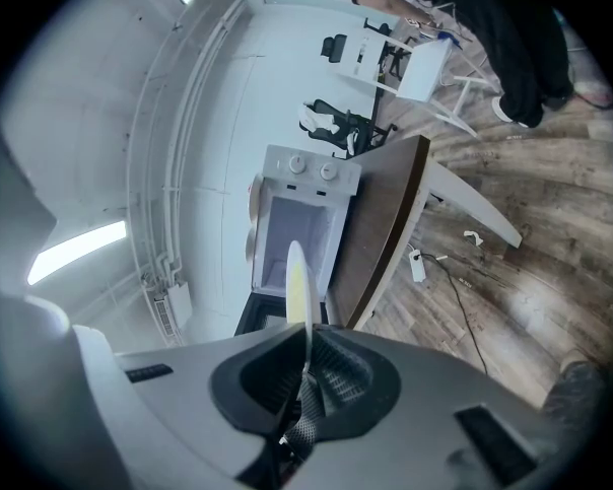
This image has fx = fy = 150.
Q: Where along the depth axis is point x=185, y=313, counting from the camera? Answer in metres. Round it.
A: 2.5m
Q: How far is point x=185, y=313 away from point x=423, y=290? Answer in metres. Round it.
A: 3.9m
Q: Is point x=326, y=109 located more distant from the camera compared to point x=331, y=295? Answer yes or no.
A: yes
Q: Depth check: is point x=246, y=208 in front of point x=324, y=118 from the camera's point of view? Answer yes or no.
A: no
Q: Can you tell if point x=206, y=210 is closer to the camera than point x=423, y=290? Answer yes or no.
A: no
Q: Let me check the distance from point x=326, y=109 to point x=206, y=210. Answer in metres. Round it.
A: 2.3m
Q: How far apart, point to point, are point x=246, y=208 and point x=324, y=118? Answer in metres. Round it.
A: 1.7m
